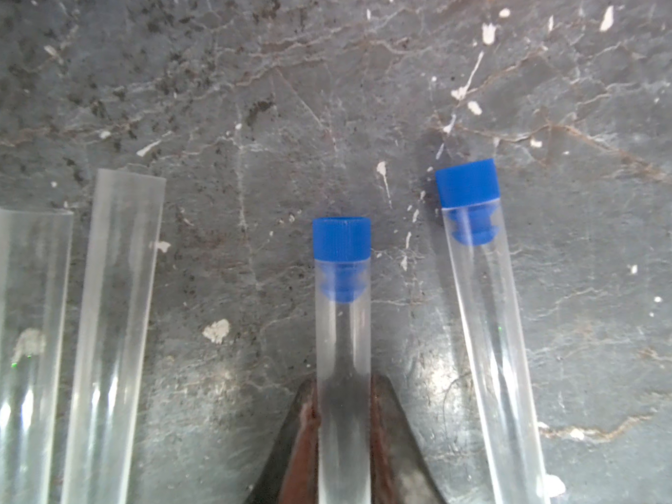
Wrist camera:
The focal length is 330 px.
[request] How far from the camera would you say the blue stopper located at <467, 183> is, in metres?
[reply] 0.083 m
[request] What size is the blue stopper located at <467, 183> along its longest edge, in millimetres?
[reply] 15 mm
